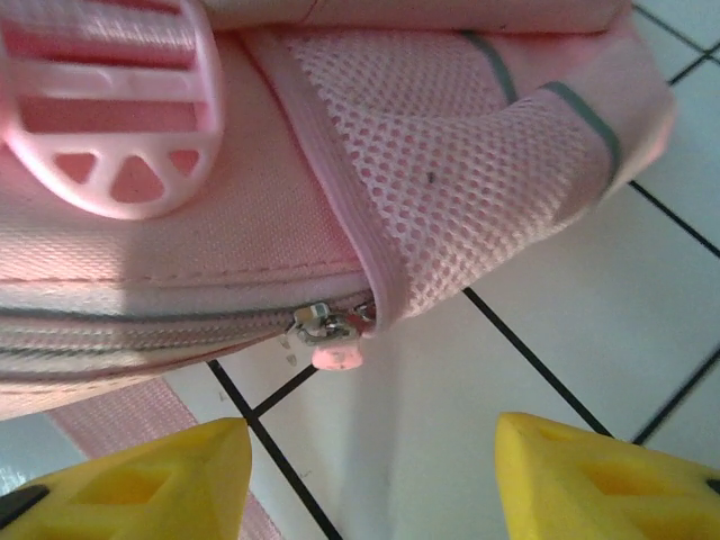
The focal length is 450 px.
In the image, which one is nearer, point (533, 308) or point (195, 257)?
point (195, 257)

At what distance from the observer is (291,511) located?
6.14 inches

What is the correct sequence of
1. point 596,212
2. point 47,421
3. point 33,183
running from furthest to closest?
point 596,212, point 47,421, point 33,183

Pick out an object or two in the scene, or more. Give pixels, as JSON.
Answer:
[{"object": "mesh pocket", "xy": [450, 146]}]

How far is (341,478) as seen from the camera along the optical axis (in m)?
0.16

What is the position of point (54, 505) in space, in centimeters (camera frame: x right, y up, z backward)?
(-4.2, -3.2, -6.0)

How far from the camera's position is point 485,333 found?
0.18 meters

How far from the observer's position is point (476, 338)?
180 mm

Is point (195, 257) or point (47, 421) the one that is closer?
point (195, 257)

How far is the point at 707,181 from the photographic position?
21.0cm

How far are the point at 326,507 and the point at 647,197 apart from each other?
0.20 metres

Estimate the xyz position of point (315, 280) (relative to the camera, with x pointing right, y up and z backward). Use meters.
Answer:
(-0.009, -0.001, -0.092)

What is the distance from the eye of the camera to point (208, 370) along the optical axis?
0.570ft

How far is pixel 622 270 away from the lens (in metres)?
0.19

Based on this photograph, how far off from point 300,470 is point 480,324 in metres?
0.09

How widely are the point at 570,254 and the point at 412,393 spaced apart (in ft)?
0.31

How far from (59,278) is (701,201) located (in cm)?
25.0

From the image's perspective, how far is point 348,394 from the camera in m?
0.17
